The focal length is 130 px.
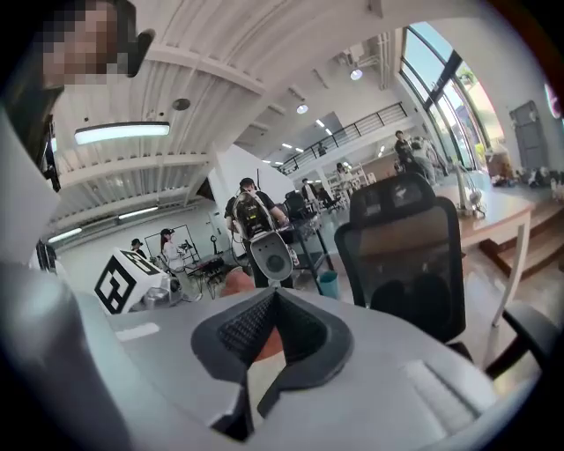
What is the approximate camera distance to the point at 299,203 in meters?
3.20

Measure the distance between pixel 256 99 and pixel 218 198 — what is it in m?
2.24

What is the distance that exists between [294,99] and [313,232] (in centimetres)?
683.3

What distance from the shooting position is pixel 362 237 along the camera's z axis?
51.2 centimetres

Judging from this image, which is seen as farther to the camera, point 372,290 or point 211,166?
point 211,166

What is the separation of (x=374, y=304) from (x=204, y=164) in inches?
139.45

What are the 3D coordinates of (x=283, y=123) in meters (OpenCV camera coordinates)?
(0.214, -4.796, 5.603)

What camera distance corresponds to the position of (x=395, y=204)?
42.0 cm

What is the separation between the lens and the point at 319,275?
1437 millimetres

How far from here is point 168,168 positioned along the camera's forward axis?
241.4cm

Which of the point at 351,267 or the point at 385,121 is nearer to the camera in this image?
the point at 351,267

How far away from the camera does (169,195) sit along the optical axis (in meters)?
3.29

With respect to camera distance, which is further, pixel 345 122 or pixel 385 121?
pixel 345 122

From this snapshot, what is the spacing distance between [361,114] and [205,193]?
24.097 ft

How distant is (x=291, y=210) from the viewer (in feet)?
11.02

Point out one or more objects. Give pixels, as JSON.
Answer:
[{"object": "chair", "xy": [414, 255]}]

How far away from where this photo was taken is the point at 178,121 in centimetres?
149.2

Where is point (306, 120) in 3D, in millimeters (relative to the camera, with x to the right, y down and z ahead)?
(1327, -4976, 5483)
